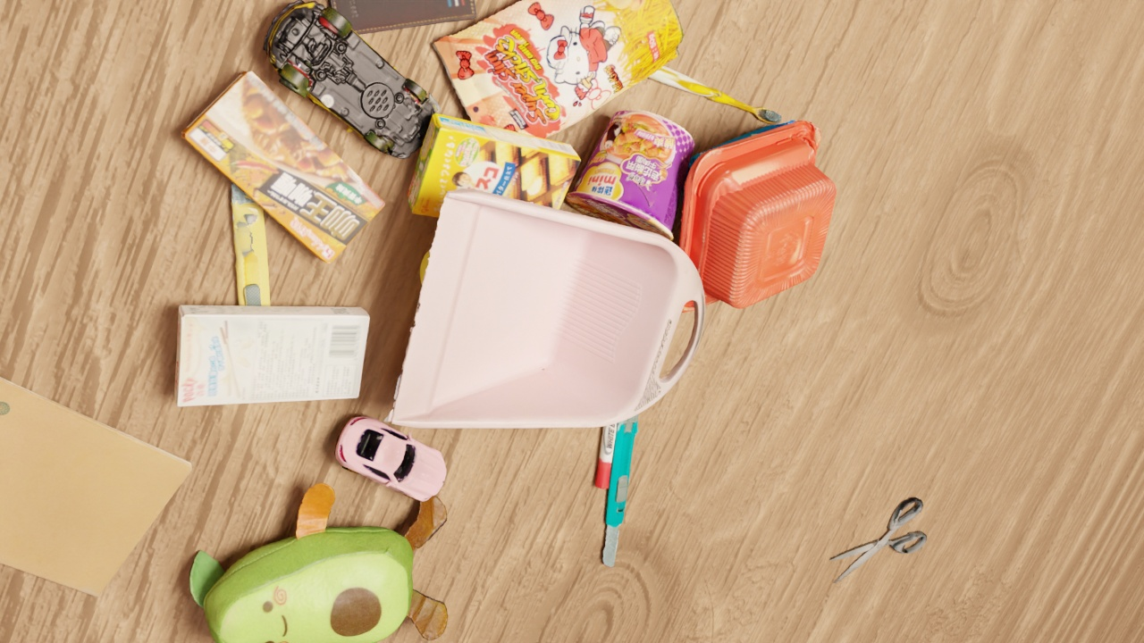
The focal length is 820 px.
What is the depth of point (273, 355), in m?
0.706
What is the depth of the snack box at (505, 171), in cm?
74.7
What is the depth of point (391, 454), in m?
0.779
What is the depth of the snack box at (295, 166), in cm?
68.4
